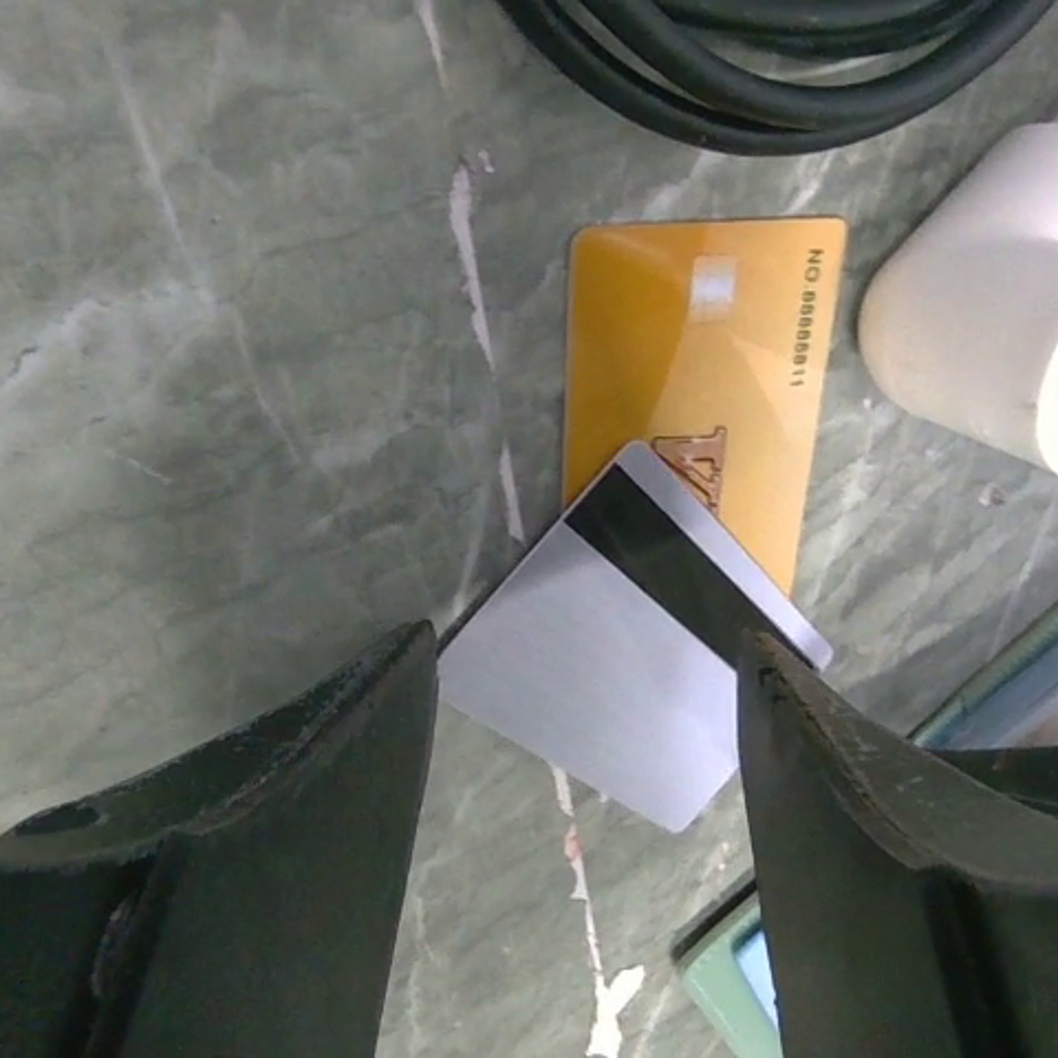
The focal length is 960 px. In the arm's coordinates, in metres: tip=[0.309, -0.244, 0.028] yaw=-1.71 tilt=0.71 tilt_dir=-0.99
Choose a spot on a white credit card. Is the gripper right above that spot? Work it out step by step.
White credit card: at (591, 660)
Where the gripper would land: (535, 601)
Gap right in the picture ≈ 0.011 m
Gap up in the picture ≈ -0.017 m
Picture right, in the arm's axes = (cos(yaw), sin(yaw)) = (cos(-1.71), sin(-1.71)) = (-0.139, -0.990)
Picture up, in the arm's axes = (-sin(yaw), cos(yaw)) = (0.990, -0.139)
Move = gap right · picture right + gap up · picture up = 0.011 · (-0.139, -0.990) + (-0.017) · (0.990, -0.139) = (-0.018, -0.009) m
Goal = tip + move = (0.309, -0.244) + (-0.018, -0.009) = (0.291, -0.253) m
Distance to move = √((-0.018)² + (-0.009)²) = 0.02012 m
Lined up (within 0.02 m)? 0.02012 ≥ 0.02, so no
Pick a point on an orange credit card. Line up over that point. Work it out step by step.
Orange credit card: at (702, 298)
Where the gripper would land: (535, 601)
Gap right in the picture ≈ 0.031 m
Gap up in the picture ≈ 0.049 m
Picture right, in the arm's axes = (cos(yaw), sin(yaw)) = (cos(-1.71), sin(-1.71)) = (-0.139, -0.990)
Picture up, in the arm's axes = (-sin(yaw), cos(yaw)) = (0.990, -0.139)
Move = gap right · picture right + gap up · picture up = 0.031 · (-0.139, -0.990) + 0.049 · (0.990, -0.139) = (0.044, -0.038) m
Goal = tip + move = (0.309, -0.244) + (0.044, -0.038) = (0.353, -0.282) m
Distance to move = √(0.044² + (-0.038)²) = 0.058 m
Lined up before moving (within 0.02 m)? 0.058 ≥ 0.02, so no
